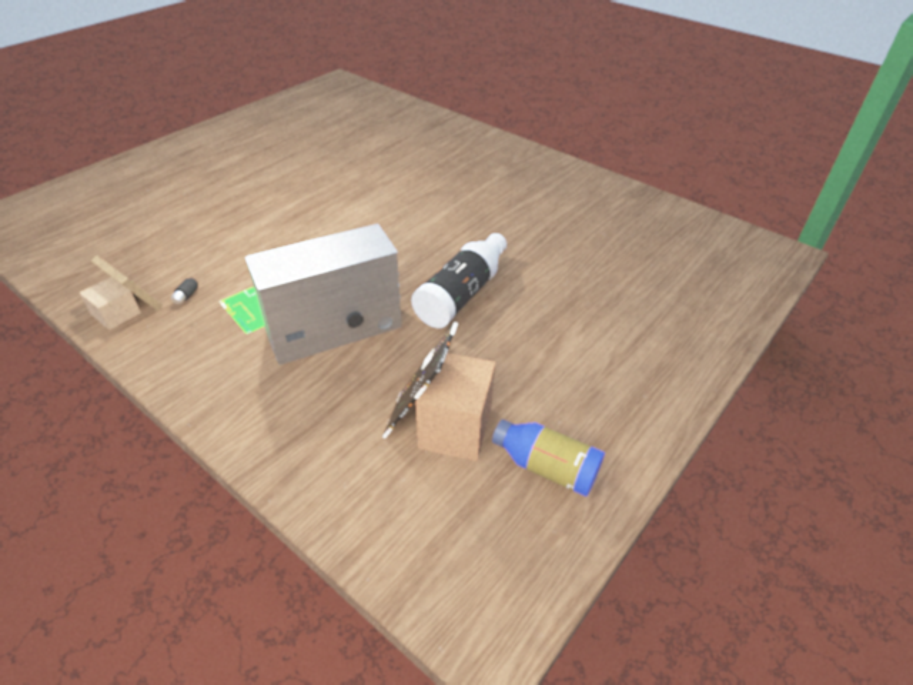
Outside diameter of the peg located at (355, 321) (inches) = 0.9 inches
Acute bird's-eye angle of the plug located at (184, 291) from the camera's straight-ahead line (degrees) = 15 deg
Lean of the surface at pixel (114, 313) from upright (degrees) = 0 deg
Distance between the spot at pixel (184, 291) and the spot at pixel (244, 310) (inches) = 3.5 inches
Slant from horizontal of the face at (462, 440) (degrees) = 90 deg
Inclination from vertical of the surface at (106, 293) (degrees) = 89 deg
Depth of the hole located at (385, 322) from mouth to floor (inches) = 0.2 inches
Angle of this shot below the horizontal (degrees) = 44 deg
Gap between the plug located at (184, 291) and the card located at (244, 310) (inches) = 1.7 inches
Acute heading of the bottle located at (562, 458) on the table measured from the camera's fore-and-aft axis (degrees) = 62 deg
